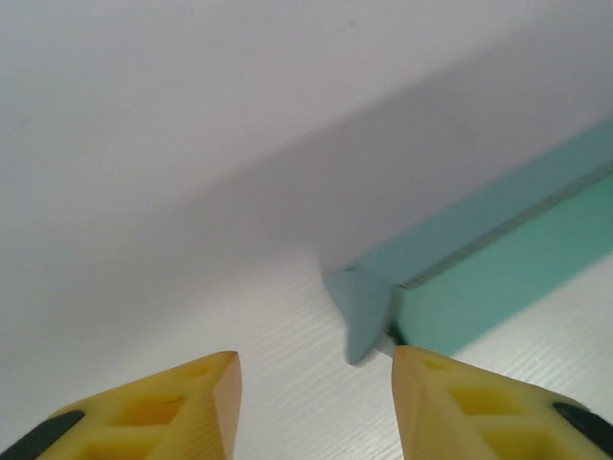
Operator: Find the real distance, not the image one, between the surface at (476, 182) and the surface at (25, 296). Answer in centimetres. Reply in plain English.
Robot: That's roughly 29.8 cm.
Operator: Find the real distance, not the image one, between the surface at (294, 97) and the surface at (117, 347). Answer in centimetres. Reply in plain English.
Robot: That's roughly 19.7 cm.
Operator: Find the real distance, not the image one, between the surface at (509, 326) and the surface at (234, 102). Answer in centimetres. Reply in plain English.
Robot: That's roughly 23.3 cm.
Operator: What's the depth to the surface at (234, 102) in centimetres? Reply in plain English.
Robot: That's 25.8 cm.
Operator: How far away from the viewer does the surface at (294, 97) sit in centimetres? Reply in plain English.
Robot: The depth is 26.1 cm.
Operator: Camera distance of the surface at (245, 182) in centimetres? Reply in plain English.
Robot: Roughly 24.7 cm from the viewpoint.
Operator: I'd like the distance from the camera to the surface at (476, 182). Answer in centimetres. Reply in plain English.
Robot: I'd say 25.6 cm.
